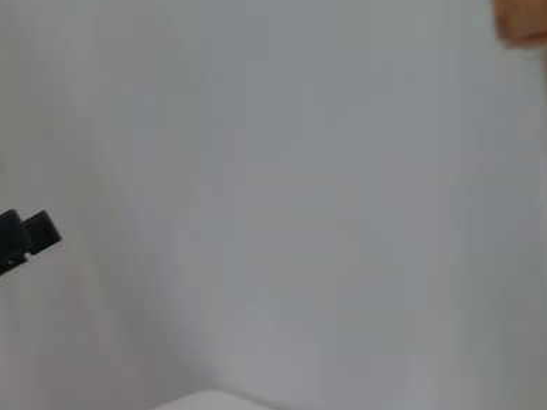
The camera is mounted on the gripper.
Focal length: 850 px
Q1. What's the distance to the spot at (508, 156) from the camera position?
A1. 54.8cm

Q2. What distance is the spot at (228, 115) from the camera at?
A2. 74.7cm

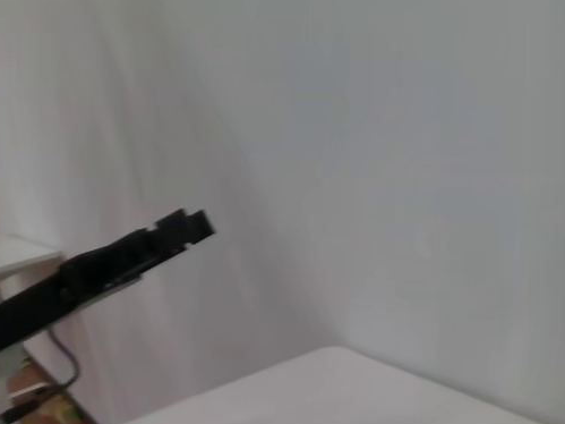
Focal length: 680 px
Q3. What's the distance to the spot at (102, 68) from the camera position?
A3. 128.2cm

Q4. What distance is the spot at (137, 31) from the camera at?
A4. 112.0cm

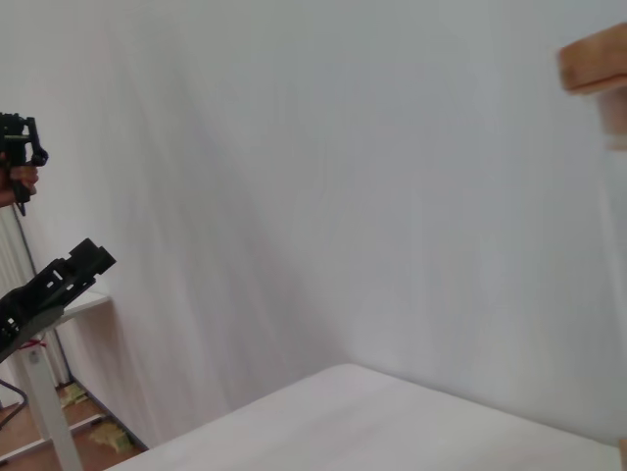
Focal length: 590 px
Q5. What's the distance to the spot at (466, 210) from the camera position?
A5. 60.6cm

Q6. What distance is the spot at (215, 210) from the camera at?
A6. 107.8cm

